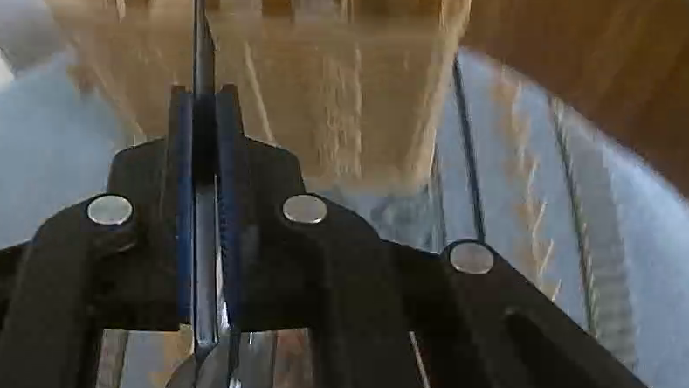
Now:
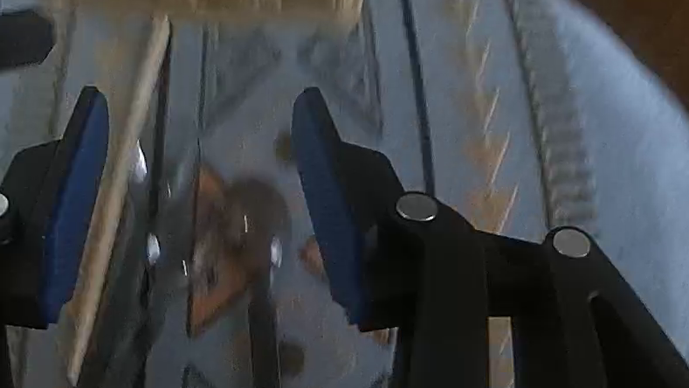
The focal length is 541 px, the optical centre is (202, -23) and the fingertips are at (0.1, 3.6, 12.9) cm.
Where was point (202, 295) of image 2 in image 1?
out of view
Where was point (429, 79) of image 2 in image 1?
[490, 235]
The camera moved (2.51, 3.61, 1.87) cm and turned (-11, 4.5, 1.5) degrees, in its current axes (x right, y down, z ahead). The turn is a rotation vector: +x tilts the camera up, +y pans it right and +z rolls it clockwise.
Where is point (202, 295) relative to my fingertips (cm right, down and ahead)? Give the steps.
Same point in image 1: out of view, so can't triangulate
Estimated depth ≈ 22.0 cm
Right of the camera ≈ 0.0 cm
Down from the camera ≈ 14.8 cm
From the fingertips = (right, down, depth) − fingertips = (0.0, 14.8, 22.0) − (0.1, 3.6, 12.9) = (-0.1, 11.2, 9.1) cm
Would closing now pinch that exact spot? no
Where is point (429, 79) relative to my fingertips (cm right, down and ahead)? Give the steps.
Same point in image 1: (490, 235)
Lens distortion: too large to triangulate
Estimated depth ≈ 25.7 cm
Right of the camera ≈ 11.7 cm
Down from the camera ≈ 5.3 cm
From the fingertips = (right, down, depth) − fingertips = (11.7, 5.3, 25.7) − (0.1, 3.6, 12.9) = (11.6, 1.7, 12.8) cm
Would closing now pinch that exact spot? no
